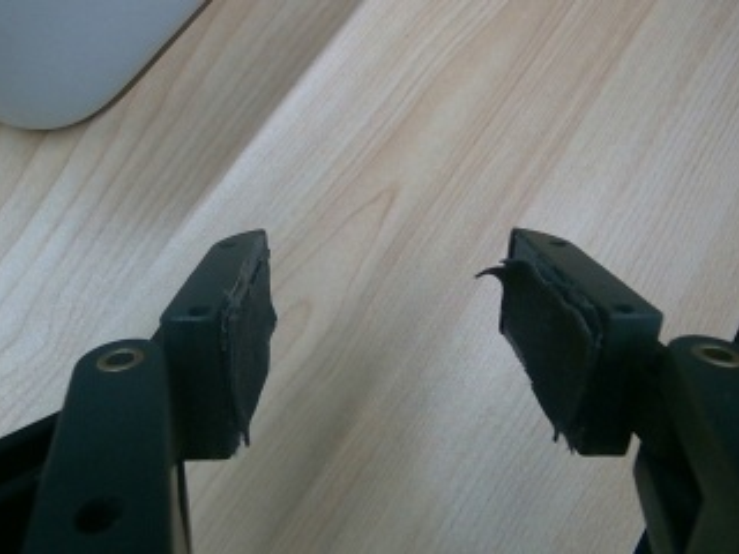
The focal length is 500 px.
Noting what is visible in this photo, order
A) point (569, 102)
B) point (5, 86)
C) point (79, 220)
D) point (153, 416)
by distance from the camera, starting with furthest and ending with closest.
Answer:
1. point (569, 102)
2. point (79, 220)
3. point (5, 86)
4. point (153, 416)

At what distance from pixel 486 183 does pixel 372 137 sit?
1.69 inches

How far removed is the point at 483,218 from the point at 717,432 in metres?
0.122

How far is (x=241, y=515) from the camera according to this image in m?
0.145

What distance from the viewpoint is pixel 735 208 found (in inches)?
7.32

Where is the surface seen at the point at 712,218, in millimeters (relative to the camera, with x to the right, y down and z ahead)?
(124, -21, 184)

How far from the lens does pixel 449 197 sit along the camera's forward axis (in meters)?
0.174

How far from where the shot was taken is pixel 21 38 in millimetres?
125

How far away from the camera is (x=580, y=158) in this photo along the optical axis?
18.3 centimetres

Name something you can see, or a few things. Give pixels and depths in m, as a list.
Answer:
- tray (26, 56): 0.130 m

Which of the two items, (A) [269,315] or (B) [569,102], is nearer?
(A) [269,315]

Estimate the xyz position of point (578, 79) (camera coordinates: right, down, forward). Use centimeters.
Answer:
(7.9, -7.4, 19.1)

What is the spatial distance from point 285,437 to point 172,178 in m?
0.092

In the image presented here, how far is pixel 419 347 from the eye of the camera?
162 millimetres

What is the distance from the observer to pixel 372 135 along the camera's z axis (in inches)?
6.95

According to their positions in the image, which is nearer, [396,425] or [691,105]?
[396,425]

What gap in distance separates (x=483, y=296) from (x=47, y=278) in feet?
0.459

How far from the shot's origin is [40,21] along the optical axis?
12.5 cm
